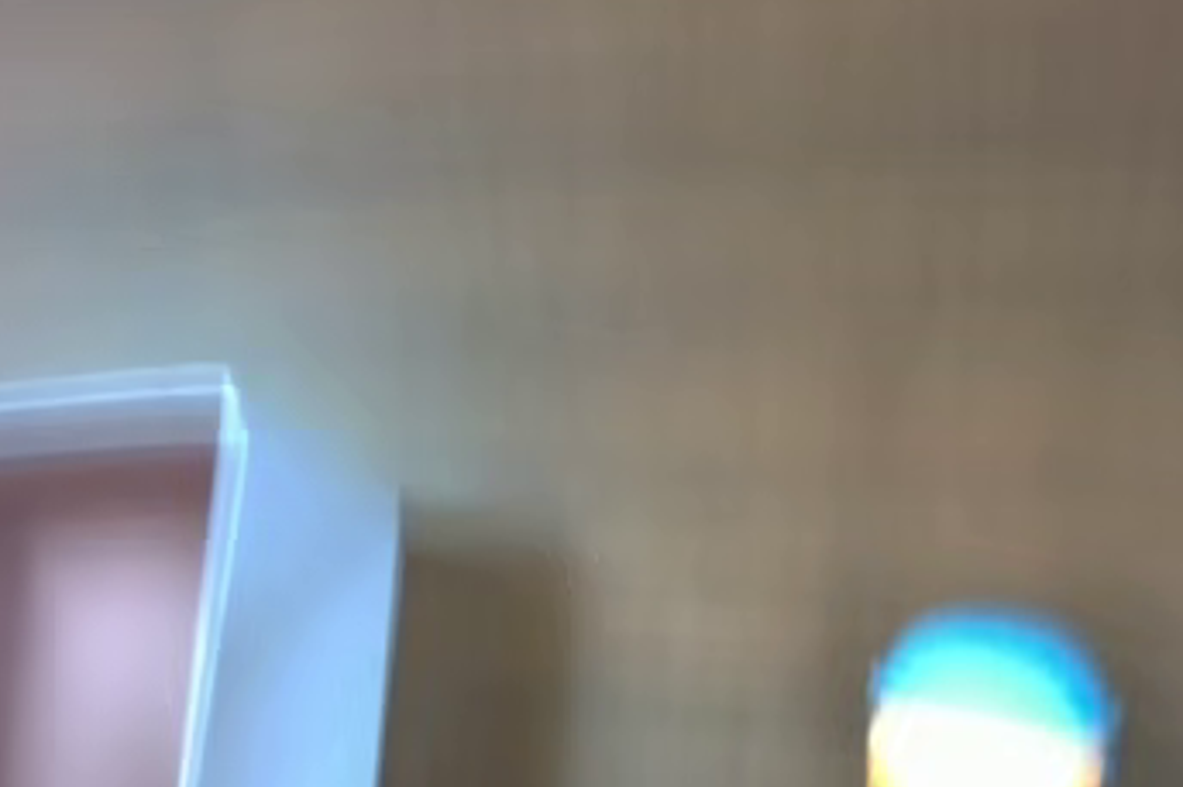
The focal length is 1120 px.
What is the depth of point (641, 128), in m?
0.36
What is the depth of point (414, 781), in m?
0.32
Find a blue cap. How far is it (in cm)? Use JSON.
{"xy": [999, 664], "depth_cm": 24.1}
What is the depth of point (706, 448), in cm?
32.3
